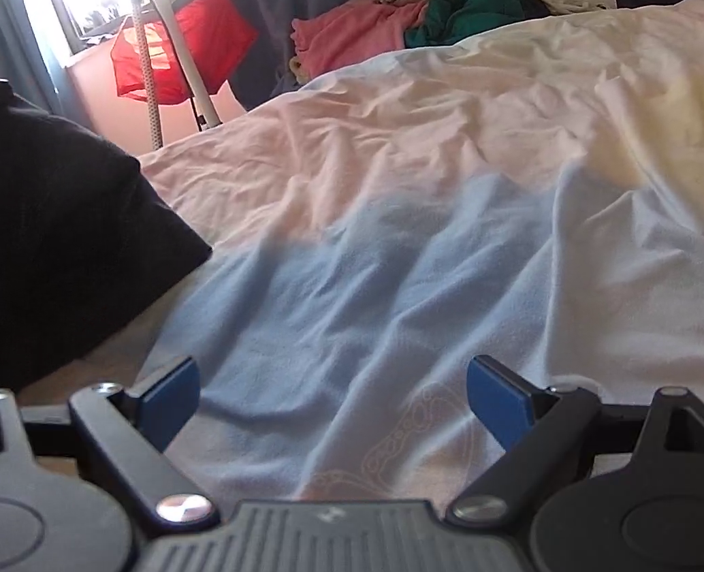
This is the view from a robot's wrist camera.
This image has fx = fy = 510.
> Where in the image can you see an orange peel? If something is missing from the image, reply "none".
none
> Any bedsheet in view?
Yes
